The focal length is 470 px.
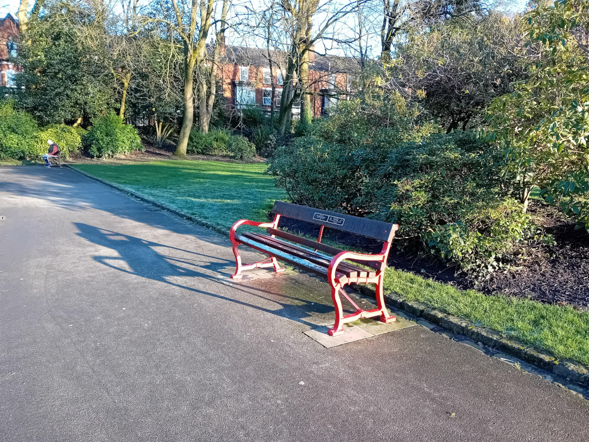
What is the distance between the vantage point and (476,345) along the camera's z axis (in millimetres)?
4105

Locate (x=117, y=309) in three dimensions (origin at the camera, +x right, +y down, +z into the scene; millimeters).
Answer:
(-1833, 912, 4848)

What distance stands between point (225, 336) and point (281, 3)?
19004 millimetres

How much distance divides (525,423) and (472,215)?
322cm

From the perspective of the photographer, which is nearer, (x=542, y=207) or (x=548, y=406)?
(x=548, y=406)

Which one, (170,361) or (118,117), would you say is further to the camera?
(118,117)

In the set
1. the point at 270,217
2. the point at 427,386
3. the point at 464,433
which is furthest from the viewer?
the point at 270,217

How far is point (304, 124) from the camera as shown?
101 ft

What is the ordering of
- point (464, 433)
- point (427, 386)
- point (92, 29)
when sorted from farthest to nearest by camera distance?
point (92, 29) > point (427, 386) > point (464, 433)

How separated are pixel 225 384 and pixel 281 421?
600 mm

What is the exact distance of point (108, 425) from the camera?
2904mm

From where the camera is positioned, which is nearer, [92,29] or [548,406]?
[548,406]

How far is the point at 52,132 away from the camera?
23.8 metres

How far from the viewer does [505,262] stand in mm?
5957

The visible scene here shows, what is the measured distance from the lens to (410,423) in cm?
298

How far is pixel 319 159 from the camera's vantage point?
322 inches

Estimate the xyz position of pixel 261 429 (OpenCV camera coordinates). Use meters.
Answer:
(-0.20, 1.29, 2.89)

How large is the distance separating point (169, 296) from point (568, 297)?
4341 millimetres

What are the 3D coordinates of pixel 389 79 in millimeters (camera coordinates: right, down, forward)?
(1910, -2851, 9461)

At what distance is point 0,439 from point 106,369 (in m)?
0.89

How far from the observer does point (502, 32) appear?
27.2ft

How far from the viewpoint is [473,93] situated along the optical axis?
8.48 meters

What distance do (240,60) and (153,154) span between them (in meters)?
7.58
